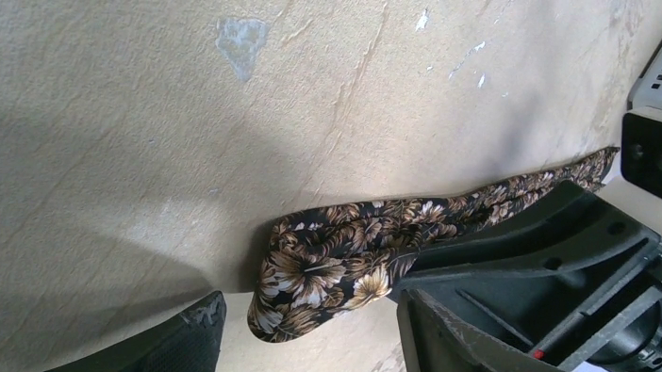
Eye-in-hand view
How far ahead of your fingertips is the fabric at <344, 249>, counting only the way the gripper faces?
3.3cm

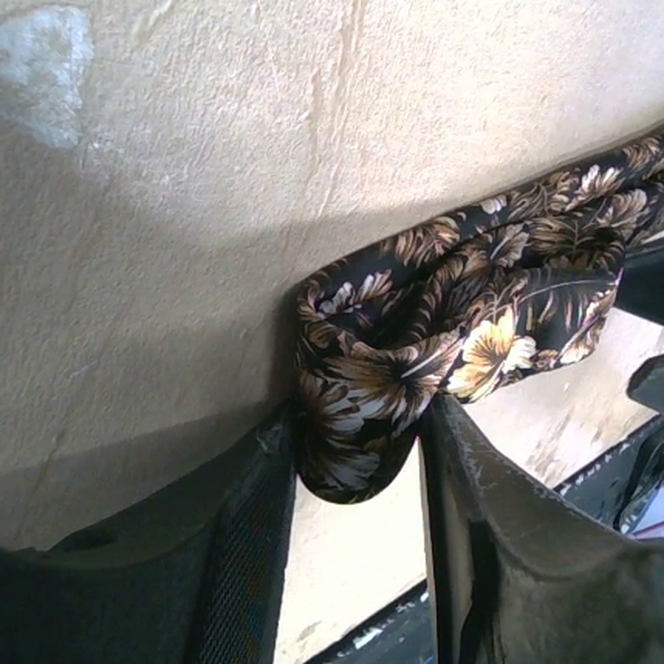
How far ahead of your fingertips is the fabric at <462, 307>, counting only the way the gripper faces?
1.6cm

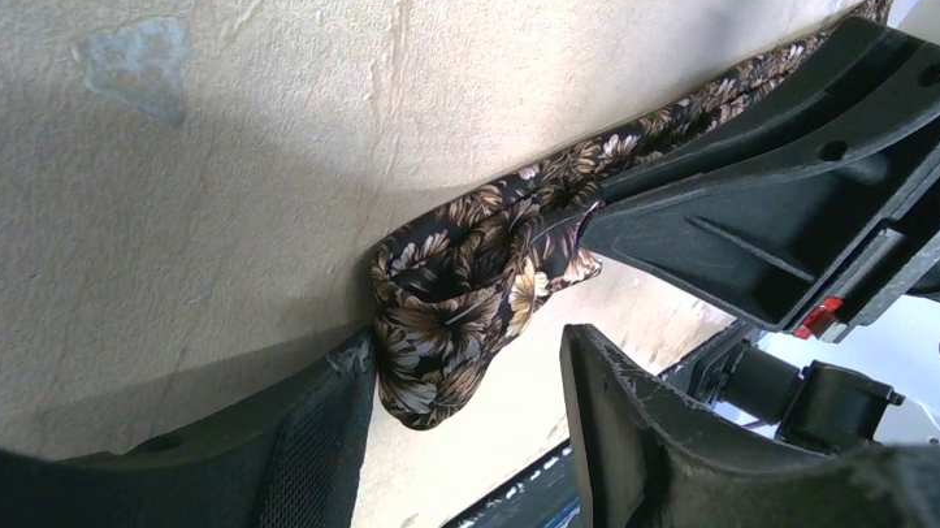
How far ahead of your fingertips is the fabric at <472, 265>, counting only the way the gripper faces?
2.0cm

